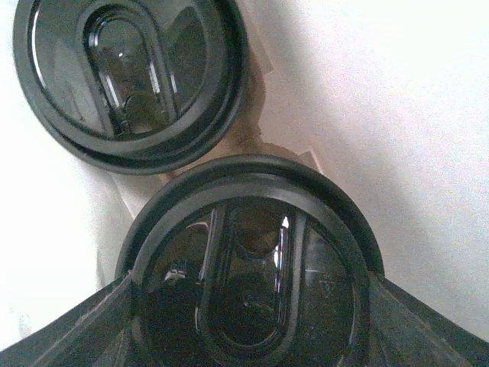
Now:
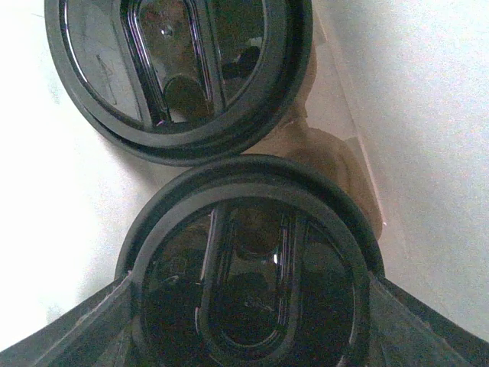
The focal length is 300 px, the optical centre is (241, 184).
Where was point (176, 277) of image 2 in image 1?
moved
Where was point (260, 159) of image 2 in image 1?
moved
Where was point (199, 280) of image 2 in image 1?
moved
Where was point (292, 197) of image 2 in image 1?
moved
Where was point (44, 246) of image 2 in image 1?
[43, 264]
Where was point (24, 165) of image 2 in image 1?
[22, 195]
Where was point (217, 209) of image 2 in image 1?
moved
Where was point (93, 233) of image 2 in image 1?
[86, 249]
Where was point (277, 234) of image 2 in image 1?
moved
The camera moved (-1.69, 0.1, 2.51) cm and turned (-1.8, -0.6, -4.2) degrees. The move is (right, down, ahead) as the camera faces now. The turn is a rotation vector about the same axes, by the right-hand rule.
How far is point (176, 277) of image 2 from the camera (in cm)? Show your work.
In image 1: it moved, so can't triangulate
Depth by eye ≈ 9.2 cm
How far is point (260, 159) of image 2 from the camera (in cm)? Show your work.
In image 1: it moved, so can't triangulate
Depth by eye ≈ 10.3 cm
